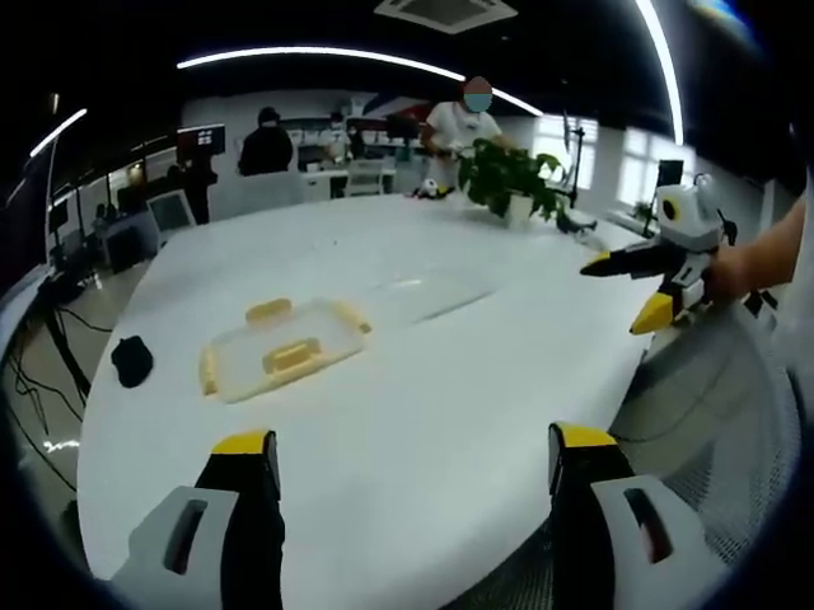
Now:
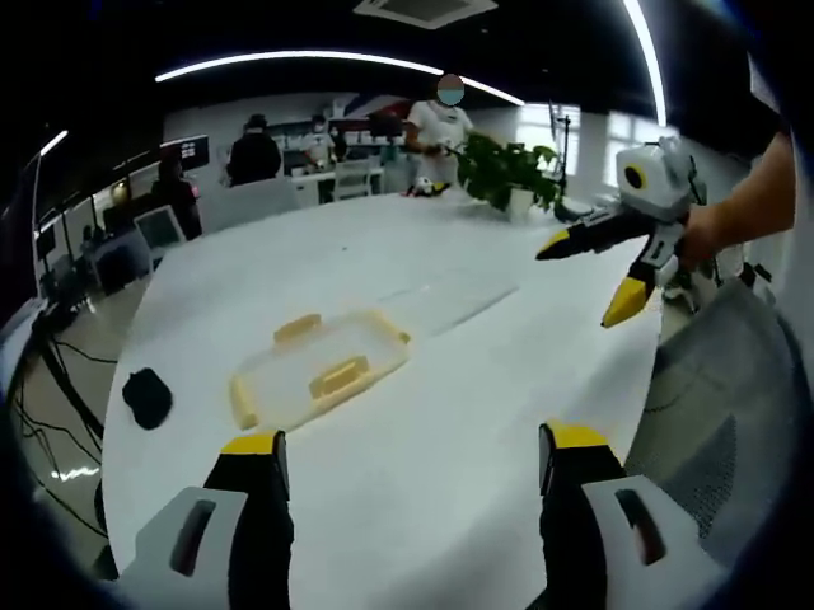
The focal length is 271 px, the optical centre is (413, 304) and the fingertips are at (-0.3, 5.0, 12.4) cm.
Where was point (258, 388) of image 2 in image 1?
[222, 359]
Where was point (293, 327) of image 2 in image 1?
[262, 309]
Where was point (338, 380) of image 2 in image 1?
[290, 359]
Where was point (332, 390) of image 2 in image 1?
[285, 367]
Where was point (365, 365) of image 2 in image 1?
[317, 348]
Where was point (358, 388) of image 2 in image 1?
[312, 368]
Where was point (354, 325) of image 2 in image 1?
[320, 313]
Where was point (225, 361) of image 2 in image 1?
[203, 335]
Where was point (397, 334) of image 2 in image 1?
[358, 324]
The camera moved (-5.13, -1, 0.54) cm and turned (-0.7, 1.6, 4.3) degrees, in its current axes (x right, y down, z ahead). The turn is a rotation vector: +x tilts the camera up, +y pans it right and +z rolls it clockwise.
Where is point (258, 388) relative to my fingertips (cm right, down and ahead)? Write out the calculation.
Match in image 1: (222, 359)
Lens distortion: too large to triangulate
Depth ≈ 23.2 cm
Right of the camera ≈ -15.7 cm
Down from the camera ≈ 8.5 cm
From the fingertips = (right, down, depth) - fingertips = (-15.7, 8.5, 23.2) - (-0.3, 5.0, 12.4) = (-15.4, 3.5, 10.8) cm
Between the fingers? no
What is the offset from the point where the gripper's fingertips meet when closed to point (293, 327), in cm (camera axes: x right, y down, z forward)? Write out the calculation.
Match in image 1: (262, 309)
Lens distortion: too large to triangulate
Depth ≈ 27.5 cm
Right of the camera ≈ -13.2 cm
Down from the camera ≈ 2.5 cm
From the fingertips = (right, down, depth) - fingertips = (-13.2, 2.5, 27.5) - (-0.3, 5.0, 12.4) = (-12.9, -2.5, 15.1) cm
Between the fingers? no
